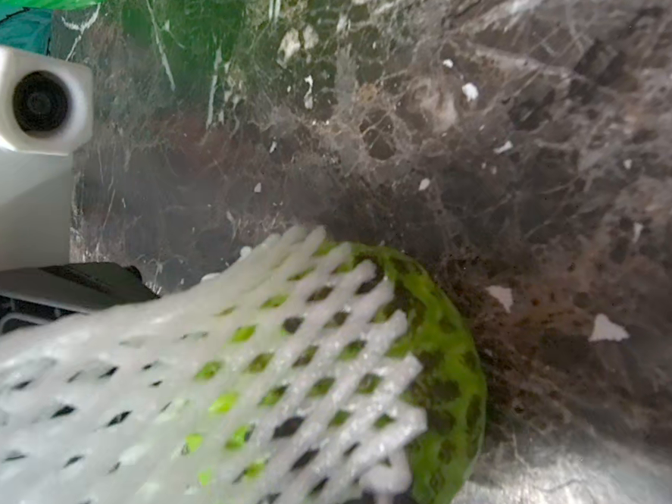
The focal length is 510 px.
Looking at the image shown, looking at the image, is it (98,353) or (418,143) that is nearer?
(98,353)

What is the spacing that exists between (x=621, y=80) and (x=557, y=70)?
16mm

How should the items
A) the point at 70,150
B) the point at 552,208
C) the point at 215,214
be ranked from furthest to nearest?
the point at 215,214 > the point at 70,150 > the point at 552,208

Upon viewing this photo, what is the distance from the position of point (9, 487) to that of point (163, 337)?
0.029 metres

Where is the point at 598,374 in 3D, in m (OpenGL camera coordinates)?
(0.061, -0.026, -0.114)

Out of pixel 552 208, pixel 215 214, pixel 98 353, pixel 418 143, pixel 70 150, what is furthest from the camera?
pixel 215 214

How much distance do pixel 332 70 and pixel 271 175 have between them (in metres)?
0.054

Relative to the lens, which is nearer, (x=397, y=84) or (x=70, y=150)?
(x=397, y=84)

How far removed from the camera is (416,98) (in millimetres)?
158

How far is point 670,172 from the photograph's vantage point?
10.2 cm

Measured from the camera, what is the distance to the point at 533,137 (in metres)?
0.127

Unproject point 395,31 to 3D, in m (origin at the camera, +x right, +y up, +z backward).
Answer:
(0.020, 0.068, -0.165)

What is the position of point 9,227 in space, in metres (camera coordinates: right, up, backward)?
(-0.119, 0.009, -0.195)

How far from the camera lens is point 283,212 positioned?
21.6 cm

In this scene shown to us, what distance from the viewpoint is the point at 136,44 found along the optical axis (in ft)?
1.180

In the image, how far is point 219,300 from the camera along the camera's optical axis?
0.101 m

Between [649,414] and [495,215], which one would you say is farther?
[495,215]

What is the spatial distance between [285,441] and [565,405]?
0.071m

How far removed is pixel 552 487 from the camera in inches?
4.85

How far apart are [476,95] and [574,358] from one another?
70 mm

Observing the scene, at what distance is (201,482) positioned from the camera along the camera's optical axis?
8.8cm

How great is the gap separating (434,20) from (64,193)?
154 mm

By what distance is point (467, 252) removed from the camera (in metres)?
0.143
